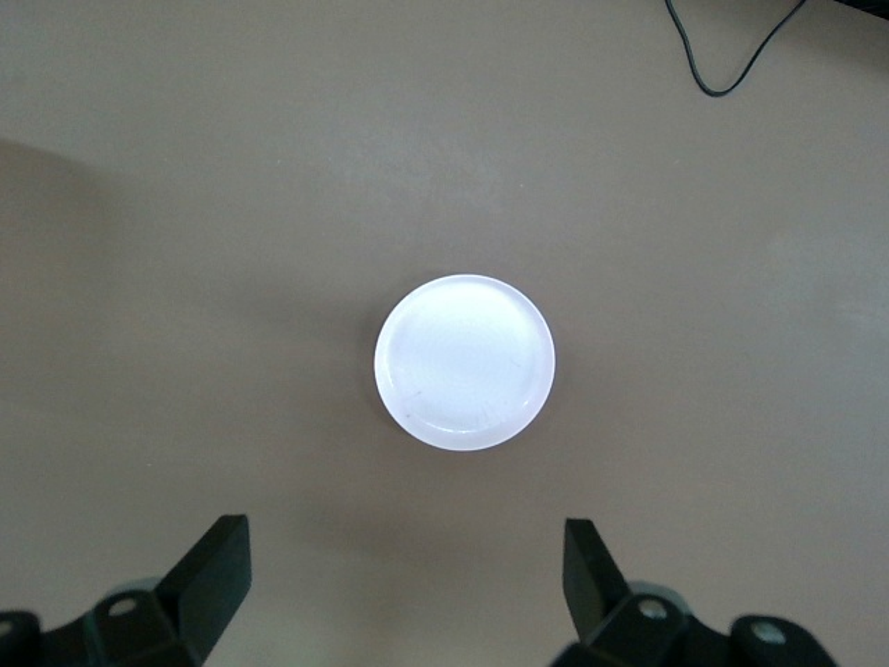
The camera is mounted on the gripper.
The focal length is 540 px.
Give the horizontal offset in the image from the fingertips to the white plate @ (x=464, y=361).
32 mm to the right.
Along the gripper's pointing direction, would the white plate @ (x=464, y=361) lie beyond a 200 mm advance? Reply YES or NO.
YES.
